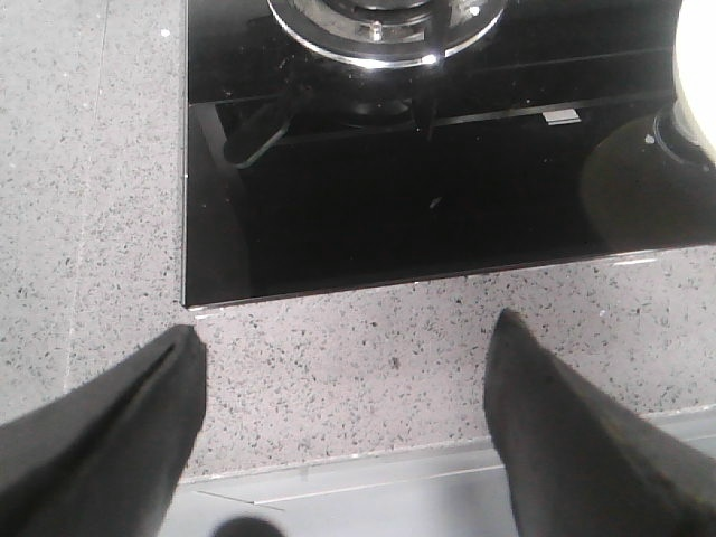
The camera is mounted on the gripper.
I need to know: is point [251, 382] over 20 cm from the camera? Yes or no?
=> yes
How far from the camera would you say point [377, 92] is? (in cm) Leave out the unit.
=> 36
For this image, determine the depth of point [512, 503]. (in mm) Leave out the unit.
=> 103
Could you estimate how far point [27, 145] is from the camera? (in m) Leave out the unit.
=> 0.35
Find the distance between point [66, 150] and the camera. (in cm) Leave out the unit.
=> 35
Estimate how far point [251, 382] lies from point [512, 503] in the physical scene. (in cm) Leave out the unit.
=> 20
